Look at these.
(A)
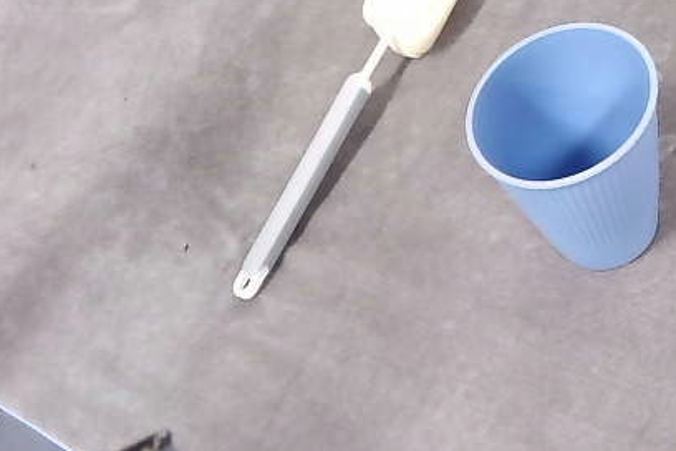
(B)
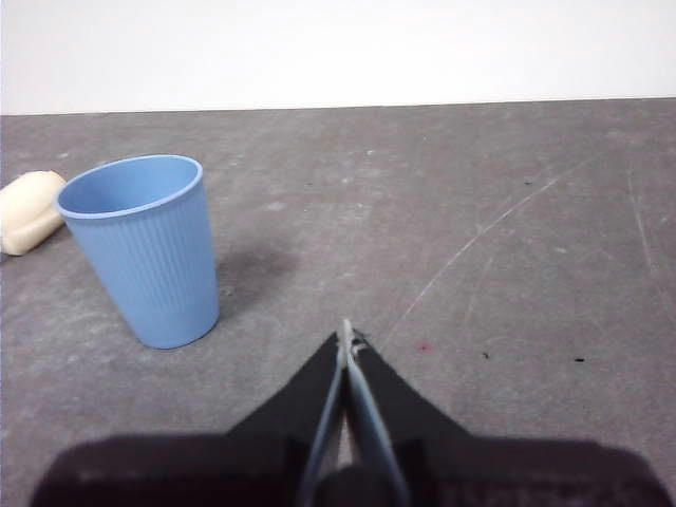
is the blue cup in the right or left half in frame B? left
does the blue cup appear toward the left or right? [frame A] right
